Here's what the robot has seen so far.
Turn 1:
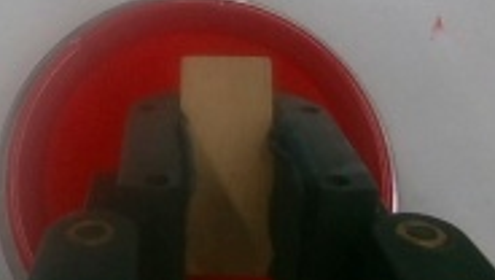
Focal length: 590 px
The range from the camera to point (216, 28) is 12.2 centimetres.
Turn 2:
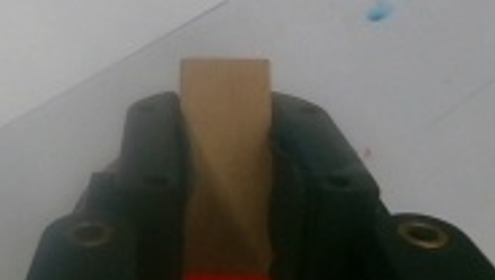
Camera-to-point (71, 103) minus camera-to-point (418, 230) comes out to 11.8 centimetres.
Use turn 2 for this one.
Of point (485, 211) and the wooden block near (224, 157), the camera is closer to the wooden block near (224, 157).
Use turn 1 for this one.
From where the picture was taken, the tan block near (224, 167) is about 9.2 centimetres away.
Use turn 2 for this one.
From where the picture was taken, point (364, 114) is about 21.5 centimetres away.
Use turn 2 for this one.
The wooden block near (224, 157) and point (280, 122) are 1.1 centimetres apart.
